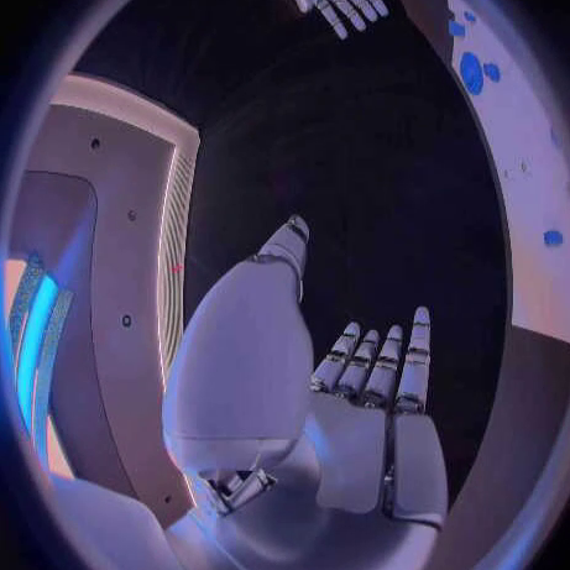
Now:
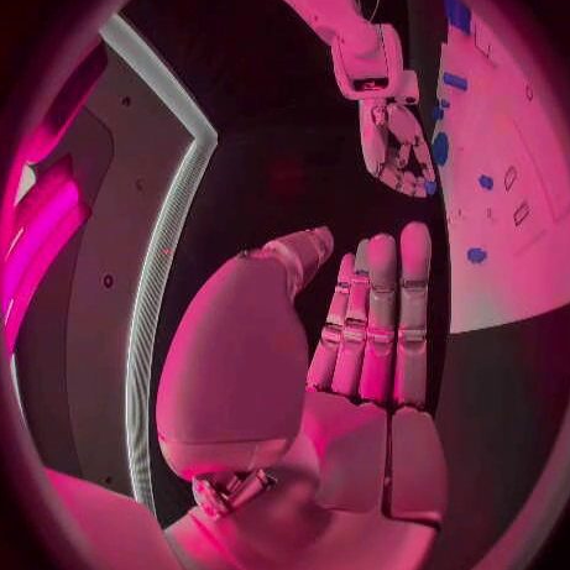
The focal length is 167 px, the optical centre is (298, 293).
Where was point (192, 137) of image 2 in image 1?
[172, 145]
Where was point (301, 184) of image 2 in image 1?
[297, 152]
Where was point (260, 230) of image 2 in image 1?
[263, 217]
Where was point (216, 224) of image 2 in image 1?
[217, 224]
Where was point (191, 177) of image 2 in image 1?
[182, 185]
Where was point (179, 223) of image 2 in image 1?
[182, 235]
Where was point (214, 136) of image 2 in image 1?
[195, 134]
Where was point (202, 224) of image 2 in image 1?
[203, 229]
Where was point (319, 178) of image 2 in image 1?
[316, 139]
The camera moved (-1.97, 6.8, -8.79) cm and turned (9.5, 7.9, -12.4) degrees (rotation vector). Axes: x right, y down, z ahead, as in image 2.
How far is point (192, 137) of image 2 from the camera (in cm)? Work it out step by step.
Match in image 1: (172, 145)
Lens distortion: too large to triangulate
Depth ≈ 114.6 cm
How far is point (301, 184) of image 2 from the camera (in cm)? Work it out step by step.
Match in image 1: (297, 152)
Lens distortion: too large to triangulate
Depth ≈ 85.3 cm
